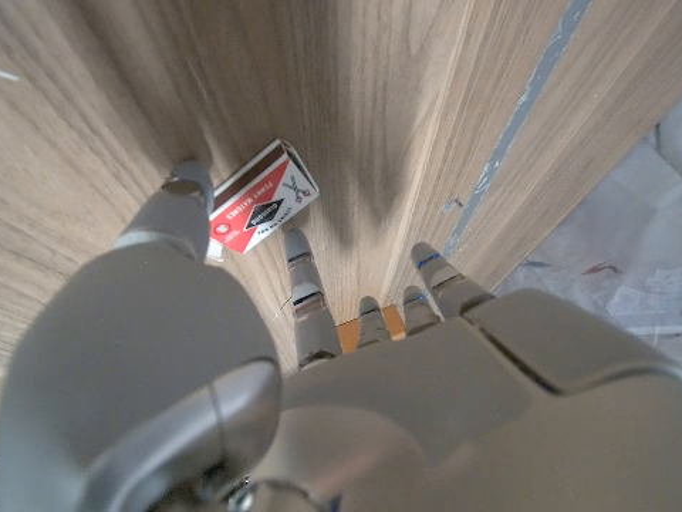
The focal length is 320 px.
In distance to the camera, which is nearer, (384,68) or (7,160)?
(7,160)

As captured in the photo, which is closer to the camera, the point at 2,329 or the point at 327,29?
the point at 327,29

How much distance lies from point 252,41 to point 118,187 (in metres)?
0.07

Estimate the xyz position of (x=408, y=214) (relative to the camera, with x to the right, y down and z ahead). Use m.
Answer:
(0.054, -0.031, 0.258)

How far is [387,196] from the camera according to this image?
0.22 metres

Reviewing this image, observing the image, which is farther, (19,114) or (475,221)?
(475,221)

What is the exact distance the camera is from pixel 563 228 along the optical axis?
0.52 metres

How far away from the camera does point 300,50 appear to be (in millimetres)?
119

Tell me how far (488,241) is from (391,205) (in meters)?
0.24

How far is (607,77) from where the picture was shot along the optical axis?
0.799 feet

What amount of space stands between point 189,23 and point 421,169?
0.520ft

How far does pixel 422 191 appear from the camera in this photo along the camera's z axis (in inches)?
9.49

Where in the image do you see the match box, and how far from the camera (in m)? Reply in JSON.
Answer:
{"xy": [260, 198], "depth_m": 0.147}

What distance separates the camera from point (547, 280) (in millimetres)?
586

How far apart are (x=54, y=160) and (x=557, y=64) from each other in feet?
0.86

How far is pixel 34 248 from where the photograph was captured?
0.408ft

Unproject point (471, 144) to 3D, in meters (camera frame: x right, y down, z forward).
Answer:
(0.089, -0.070, 0.224)

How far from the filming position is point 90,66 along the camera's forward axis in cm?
9.1
